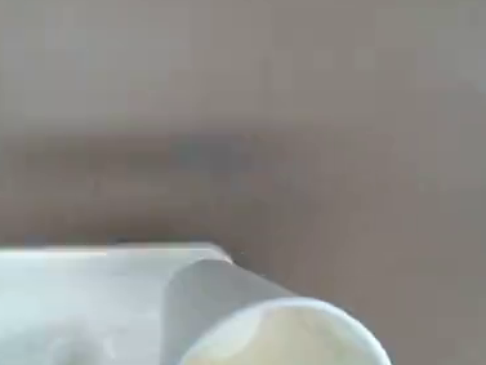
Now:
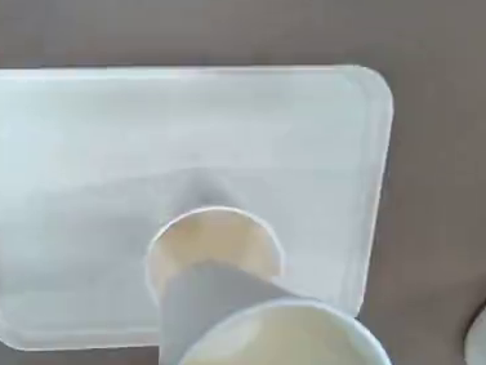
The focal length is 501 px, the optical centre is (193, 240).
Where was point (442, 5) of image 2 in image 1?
[268, 200]
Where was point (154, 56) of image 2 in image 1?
[42, 237]
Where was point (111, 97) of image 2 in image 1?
[7, 269]
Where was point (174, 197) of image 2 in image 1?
[61, 346]
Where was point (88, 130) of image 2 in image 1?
out of view
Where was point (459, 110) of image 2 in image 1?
[290, 273]
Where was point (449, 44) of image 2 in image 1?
[276, 226]
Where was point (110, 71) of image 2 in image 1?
[6, 250]
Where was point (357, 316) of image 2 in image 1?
out of view
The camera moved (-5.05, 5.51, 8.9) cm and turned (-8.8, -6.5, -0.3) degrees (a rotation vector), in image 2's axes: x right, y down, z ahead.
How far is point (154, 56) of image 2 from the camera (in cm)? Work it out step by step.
In image 1: (42, 237)
Lens distortion: small
With the camera's turn undone = (42, 237) rotated by (8.8, 6.5, 0.3) degrees = (101, 160)
Disparity in y = 160 - 56 = 104 px
Pixels from centre = 160 - 240 = -80 px
Depth = (focal length · move down - pixels from centre · move ahead) / disparity = (501 · 5.51 - (-80) · 8.9) / 104 = (2760.51 - (-712)) / 104 = 3472.51 / 104 = 33.4 cm
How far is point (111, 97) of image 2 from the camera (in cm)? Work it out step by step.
In image 1: (7, 269)
Lens distortion: small
With the camera's turn undone = (7, 269) rotated by (8.8, 6.5, 0.3) degrees = (69, 191)
Disparity in y = 191 - 97 = 94 px
Pixels from centre = 191 - 240 = -49 px
Depth = (focal length · move down - pixels from centre · move ahead) / disparity = (501 · 5.51 - (-49) · 8.9) / 94 = (2760.51 - (-436.1)) / 94 = 3196.61 / 94 = 34.0 cm
